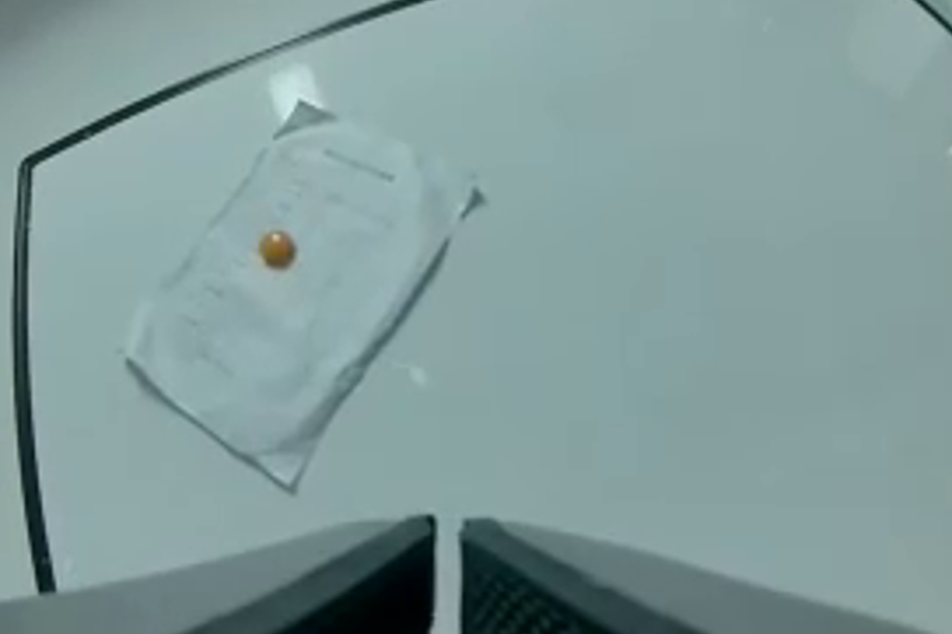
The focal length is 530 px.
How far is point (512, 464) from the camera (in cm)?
35.1
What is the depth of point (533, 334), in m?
0.39
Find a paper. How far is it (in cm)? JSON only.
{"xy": [299, 288], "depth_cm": 42.3}
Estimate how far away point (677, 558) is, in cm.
31.2
